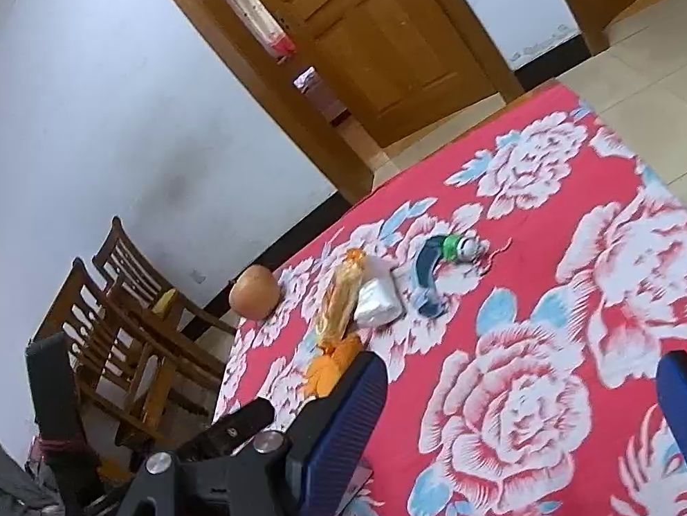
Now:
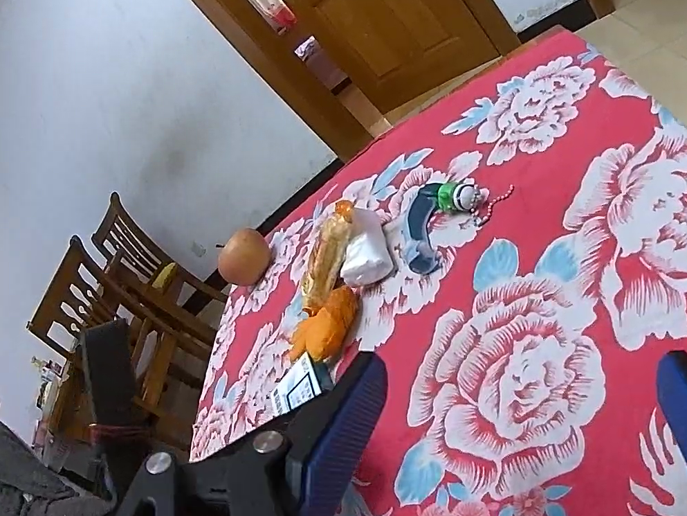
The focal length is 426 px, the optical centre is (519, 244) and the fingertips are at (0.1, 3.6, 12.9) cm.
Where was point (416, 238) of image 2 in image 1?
[424, 286]
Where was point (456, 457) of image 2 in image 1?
[462, 479]
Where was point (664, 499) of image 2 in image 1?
[640, 511]
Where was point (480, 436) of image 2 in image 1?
[483, 460]
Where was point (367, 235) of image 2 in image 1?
[378, 281]
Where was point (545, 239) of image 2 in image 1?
[540, 289]
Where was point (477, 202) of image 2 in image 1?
[479, 254]
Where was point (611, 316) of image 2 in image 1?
[596, 359]
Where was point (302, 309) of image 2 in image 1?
[316, 346]
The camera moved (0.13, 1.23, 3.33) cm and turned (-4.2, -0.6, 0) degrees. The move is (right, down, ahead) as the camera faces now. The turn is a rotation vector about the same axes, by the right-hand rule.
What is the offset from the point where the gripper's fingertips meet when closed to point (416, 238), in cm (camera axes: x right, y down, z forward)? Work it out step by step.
In image 1: (424, 286)
Lens distortion: small
Corrected for the turn = (424, 286) rotated by (4.2, 0.6, 0) degrees = (429, 255)
Shift in y = 255 - 238 = 17 px
Pixels from centre = 255 - 244 = 11 px
Depth = (focal length * move down - pixels from centre * move ahead) / shift = (426 * 1.23 - 11 * 3.33) / 17 = (523.98 - 36.63) / 17 = 487.35 / 17 = 28.7 cm
Right of the camera = (x - centre x) * depth / focal length = (416 - 519) * 28.7 / 426 = -6.9 cm
Down from the camera = (y - centre y) * depth / focal length = (238 - 244) * 28.7 / 426 = -0.4 cm
From the fingertips = (right, down, depth) - fingertips = (-6.9, -0.4, 28.7) - (0.1, 3.6, 12.9) = (-7.0, -4.0, 15.8) cm
Is that point where the fingertips would close? no
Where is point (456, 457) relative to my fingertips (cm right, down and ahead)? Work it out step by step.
In image 1: (462, 479)
Lens distortion: too large to triangulate
Estimated depth: about 18.5 cm
Right of the camera: about -3.0 cm
Down from the camera: about 10.2 cm
From the fingertips = (right, down, depth) - fingertips = (-3.0, 10.2, 18.5) - (0.1, 3.6, 12.9) = (-3.1, 6.6, 5.6) cm
Is that point where the fingertips would close? no
